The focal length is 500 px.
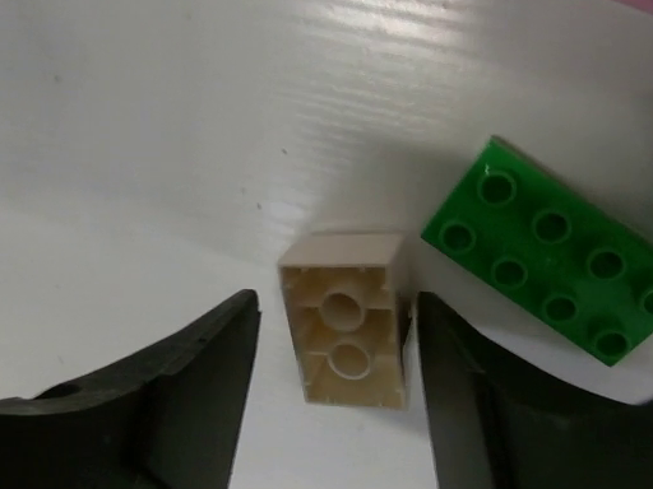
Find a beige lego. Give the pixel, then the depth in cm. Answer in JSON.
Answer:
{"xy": [344, 335], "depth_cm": 13.4}

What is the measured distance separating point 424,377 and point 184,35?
114mm

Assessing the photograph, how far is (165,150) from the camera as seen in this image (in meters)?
0.16

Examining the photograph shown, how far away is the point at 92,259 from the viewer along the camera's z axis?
0.618 feet

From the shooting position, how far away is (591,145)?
0.386 ft

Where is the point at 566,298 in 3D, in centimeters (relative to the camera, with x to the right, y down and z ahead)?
(6.1, 1.4, 12.4)

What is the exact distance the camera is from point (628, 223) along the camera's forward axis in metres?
0.12

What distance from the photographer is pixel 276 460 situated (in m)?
0.20

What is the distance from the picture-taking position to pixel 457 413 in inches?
3.34

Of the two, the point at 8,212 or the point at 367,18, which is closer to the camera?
the point at 367,18

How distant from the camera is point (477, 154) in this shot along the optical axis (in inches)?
5.02

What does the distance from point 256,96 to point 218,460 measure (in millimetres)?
94

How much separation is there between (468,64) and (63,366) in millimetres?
202

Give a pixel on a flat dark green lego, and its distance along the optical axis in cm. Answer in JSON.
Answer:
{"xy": [559, 266], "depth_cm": 12.2}

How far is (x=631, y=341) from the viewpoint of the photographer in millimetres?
121

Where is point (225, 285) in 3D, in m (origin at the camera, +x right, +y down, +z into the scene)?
(-0.034, 0.014, 0.173)

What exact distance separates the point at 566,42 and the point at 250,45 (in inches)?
3.16

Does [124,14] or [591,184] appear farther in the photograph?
[124,14]

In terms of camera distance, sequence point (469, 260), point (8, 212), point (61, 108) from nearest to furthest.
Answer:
1. point (469, 260)
2. point (61, 108)
3. point (8, 212)
